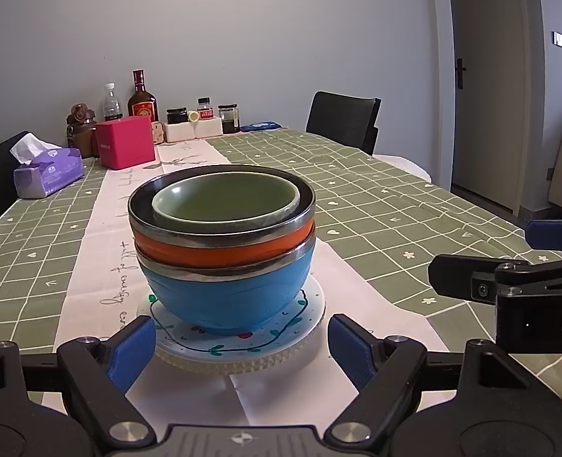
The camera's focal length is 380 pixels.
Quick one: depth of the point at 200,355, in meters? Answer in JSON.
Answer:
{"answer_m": 0.230}
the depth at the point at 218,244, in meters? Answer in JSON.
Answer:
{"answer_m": 0.204}
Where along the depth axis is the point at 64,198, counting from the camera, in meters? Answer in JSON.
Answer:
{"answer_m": 0.665}
